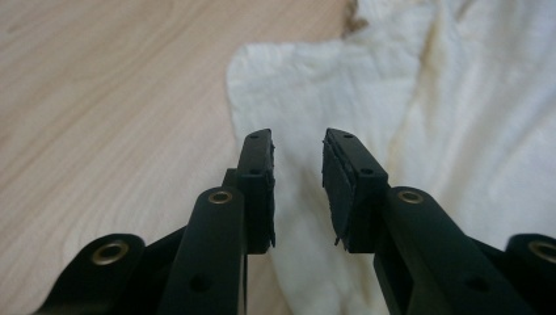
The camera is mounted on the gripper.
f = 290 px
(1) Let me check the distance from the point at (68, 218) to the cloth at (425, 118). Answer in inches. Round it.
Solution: About 7 in.
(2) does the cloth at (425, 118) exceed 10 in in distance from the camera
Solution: No.
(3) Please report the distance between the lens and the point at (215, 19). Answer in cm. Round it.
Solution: About 18 cm.
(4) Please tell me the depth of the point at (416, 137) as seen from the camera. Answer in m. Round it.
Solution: About 0.15 m.
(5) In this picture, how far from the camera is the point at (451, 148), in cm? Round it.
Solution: About 14 cm.
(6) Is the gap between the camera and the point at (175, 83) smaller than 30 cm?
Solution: Yes.
